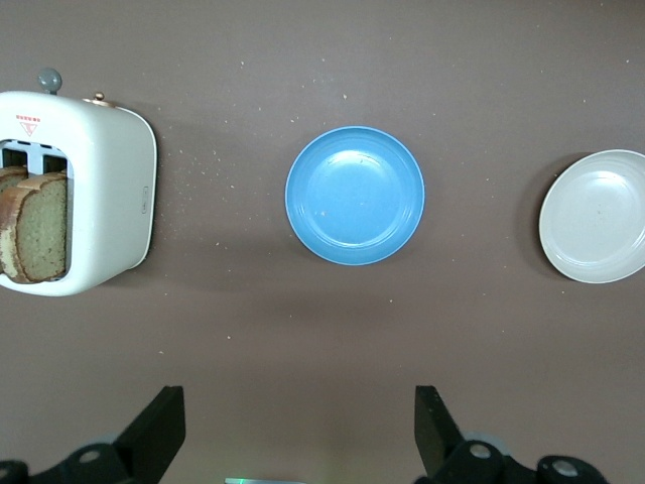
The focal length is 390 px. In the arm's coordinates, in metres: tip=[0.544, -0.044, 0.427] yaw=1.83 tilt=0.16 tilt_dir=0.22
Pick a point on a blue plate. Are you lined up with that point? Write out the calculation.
Blue plate: at (355, 196)
Spot straight below the gripper: (320, 217)
Gap right in the image ≈ 0.052 m
Gap up in the image ≈ 0.031 m
Image right, in the arm's axes = (cos(yaw), sin(yaw)) = (cos(1.83), sin(1.83)) = (-0.256, 0.967)
Image up, in the arm's axes = (-sin(yaw), cos(yaw)) = (-0.967, -0.256)
Move = gap right × image right + gap up × image up = 0.052 × (-0.256, 0.967) + 0.031 × (-0.967, -0.256) = (-0.043, 0.042) m
New position = tip + move = (0.544, -0.044) + (-0.043, 0.042) = (0.501, -0.002) m
Distance to move = √((-0.043)² + 0.042²) = 0.060 m
Lined up (within 0.02 m)? 0.060 ≥ 0.02, so no
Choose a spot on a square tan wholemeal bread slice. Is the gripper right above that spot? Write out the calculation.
Square tan wholemeal bread slice: at (12, 175)
Spot straight below the gripper: (320, 217)
Gap right in the image ≈ -0.311 m
Gap up in the image ≈ 0.080 m
Image right, in the arm's axes = (cos(yaw), sin(yaw)) = (cos(1.83), sin(1.83)) = (-0.256, 0.967)
Image up, in the arm's axes = (-sin(yaw), cos(yaw)) = (-0.967, -0.256)
Move = gap right × image right + gap up × image up = -0.311 × (-0.256, 0.967) + 0.080 × (-0.967, -0.256) = (0.002, -0.321) m
New position = tip + move = (0.544, -0.044) + (0.002, -0.321) = (0.546, -0.365) m
Distance to move = √(0.002² + (-0.321)²) = 0.321 m
Lined up (within 0.02 m)? 0.321 ≥ 0.02, so no
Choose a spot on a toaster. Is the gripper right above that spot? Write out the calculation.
Toaster: at (95, 140)
Spot straight below the gripper: (320, 217)
Gap right in the image ≈ -0.235 m
Gap up in the image ≈ 0.114 m
Image right, in the arm's axes = (cos(yaw), sin(yaw)) = (cos(1.83), sin(1.83)) = (-0.256, 0.967)
Image up, in the arm's axes = (-sin(yaw), cos(yaw)) = (-0.967, -0.256)
Move = gap right × image right + gap up × image up = -0.235 × (-0.256, 0.967) + 0.114 × (-0.967, -0.256) = (-0.050, -0.256) m
New position = tip + move = (0.544, -0.044) + (-0.050, -0.256) = (0.494, -0.300) m
Distance to move = √((-0.050)² + (-0.256)²) = 0.261 m
Lined up (within 0.02 m)? 0.261 ≥ 0.02, so no
